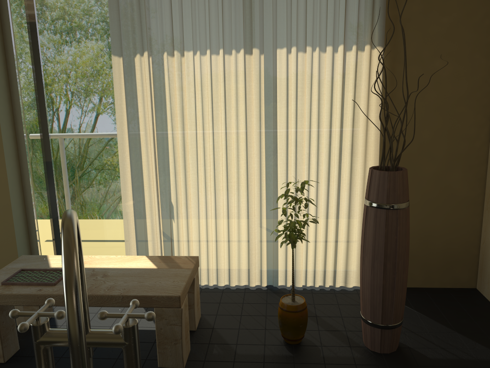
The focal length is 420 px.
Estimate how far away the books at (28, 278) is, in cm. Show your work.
Endpoints: (5, 279), (62, 279)
Physical size ≈ 31.1 cm
Size in the image = 62 - 5 = 57 px
Distance from the camera = focal length * physical size / size in the image = 420 * 31.1 / 57 = 229.2 cm
